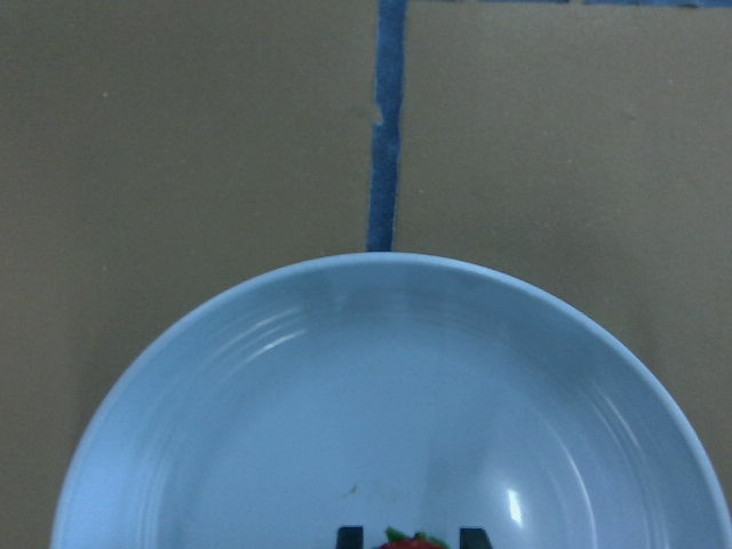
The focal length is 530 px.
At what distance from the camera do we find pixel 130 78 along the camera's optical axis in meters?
0.191

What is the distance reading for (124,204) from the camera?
0.632 ft

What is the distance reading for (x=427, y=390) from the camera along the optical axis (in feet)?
0.602

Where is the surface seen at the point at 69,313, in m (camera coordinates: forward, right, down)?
(0.194, -0.109, 0.015)

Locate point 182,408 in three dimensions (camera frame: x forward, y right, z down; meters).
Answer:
(0.178, -0.062, 0.046)

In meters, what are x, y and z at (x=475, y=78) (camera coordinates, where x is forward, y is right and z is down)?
(0.182, 0.038, -0.067)

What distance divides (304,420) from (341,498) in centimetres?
3.0

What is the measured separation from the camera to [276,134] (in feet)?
0.611

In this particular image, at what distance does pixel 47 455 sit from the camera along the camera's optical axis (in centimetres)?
19.5

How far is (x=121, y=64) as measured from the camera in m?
0.191

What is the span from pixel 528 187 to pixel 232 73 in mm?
112

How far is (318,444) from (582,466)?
0.091 metres

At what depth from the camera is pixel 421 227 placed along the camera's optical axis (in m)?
0.186

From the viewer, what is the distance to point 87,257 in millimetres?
193

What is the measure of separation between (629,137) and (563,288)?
5.6cm

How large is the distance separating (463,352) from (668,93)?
4.44 inches

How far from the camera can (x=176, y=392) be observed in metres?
0.175

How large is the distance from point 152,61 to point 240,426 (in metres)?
0.134
